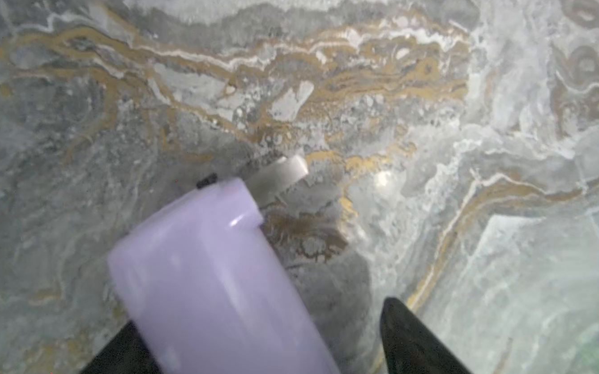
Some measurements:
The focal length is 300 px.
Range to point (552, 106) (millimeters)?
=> Point (552, 106) lies at roughly 111 millimeters from the camera.
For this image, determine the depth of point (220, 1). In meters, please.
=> The distance between the lens and point (220, 1) is 0.081 meters.
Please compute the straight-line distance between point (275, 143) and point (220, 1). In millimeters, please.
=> Point (275, 143) and point (220, 1) sit about 43 millimeters from each other.
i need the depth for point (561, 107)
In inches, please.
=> From where the picture was taken, point (561, 107) is about 4.4 inches away.
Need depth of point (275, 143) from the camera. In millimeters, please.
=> Along the camera's viewing axis, point (275, 143) is 93 millimeters out.
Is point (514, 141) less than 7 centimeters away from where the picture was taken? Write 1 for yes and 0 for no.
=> 0
